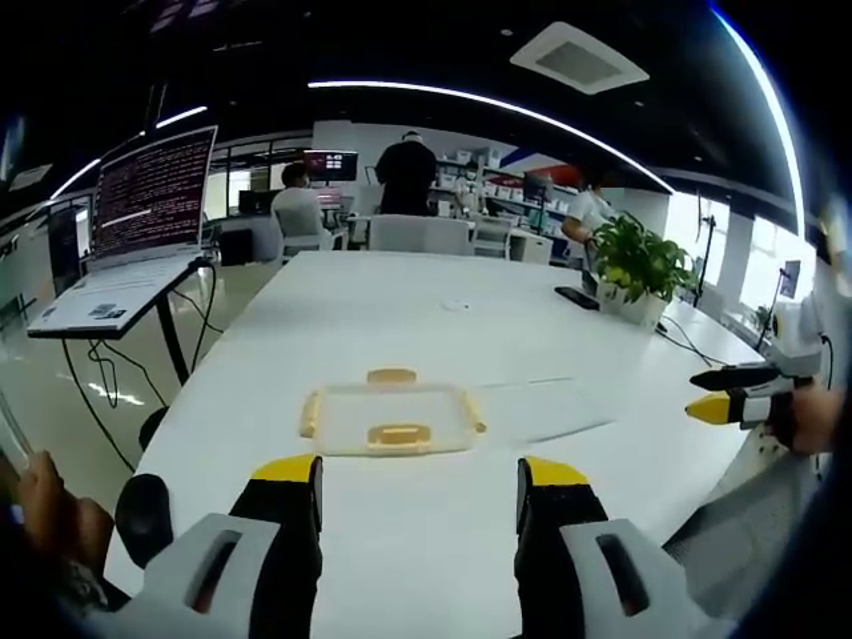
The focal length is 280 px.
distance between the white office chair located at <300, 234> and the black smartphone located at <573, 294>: 210.8 centimeters
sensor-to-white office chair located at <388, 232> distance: 115.3 centimeters
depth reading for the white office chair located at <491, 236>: 314.8 centimeters
